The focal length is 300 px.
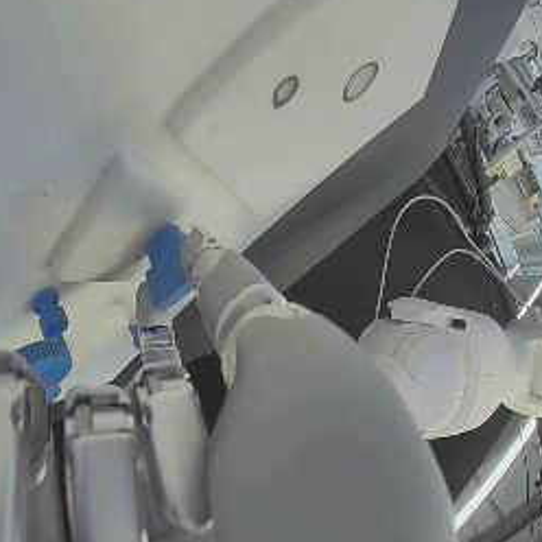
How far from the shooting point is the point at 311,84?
4.78 inches

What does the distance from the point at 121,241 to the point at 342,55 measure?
0.114 metres

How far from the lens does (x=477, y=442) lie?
1150mm

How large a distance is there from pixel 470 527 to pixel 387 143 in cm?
333.8

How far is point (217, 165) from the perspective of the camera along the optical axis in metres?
0.126

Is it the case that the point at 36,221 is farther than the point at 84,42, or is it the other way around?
the point at 36,221

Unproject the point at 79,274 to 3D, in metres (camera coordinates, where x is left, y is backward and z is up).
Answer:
(0.082, -0.112, 0.002)

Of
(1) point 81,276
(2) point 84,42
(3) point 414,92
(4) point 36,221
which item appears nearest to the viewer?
(2) point 84,42

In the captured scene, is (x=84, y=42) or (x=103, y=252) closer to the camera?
(x=84, y=42)

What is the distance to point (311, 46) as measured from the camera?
0.336 feet

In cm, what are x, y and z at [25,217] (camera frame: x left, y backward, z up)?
(8.0, -7.7, 1.9)

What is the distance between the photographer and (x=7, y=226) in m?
0.073

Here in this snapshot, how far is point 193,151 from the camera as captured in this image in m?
0.108

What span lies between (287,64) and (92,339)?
7.42 inches

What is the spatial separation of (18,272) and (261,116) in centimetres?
11.0

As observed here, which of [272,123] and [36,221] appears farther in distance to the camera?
[272,123]

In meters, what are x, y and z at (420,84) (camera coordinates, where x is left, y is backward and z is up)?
(-0.112, -0.199, 0.115)

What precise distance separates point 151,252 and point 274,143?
72mm

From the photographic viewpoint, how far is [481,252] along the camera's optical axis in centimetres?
60.0

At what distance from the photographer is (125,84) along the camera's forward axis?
75 mm

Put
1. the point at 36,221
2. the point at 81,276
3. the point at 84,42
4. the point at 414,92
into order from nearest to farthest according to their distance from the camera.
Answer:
1. the point at 84,42
2. the point at 36,221
3. the point at 81,276
4. the point at 414,92

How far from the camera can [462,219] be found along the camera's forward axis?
0.661 metres

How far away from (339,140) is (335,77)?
0.067 metres
